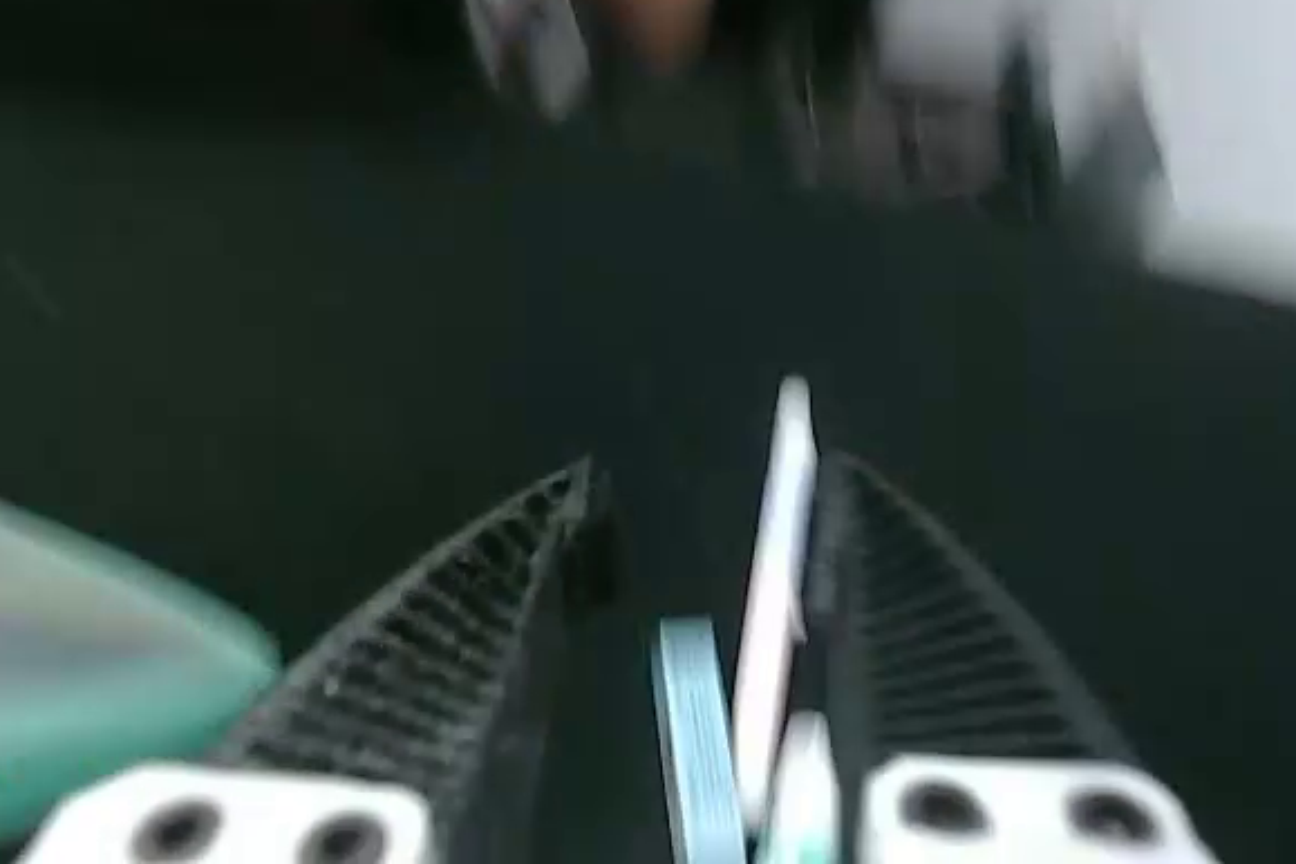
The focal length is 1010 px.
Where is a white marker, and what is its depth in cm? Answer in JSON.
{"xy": [773, 630], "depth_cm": 31.4}
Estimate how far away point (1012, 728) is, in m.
0.082
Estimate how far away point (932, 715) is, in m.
0.084
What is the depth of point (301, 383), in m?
0.346
